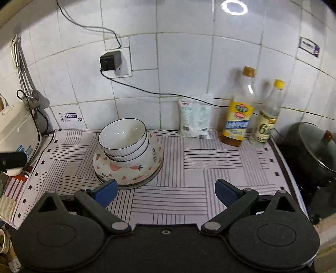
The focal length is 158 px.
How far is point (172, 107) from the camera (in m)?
0.499
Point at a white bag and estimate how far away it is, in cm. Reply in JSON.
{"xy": [195, 115], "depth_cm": 45.5}
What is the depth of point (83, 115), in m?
0.527
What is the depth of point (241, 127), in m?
0.430
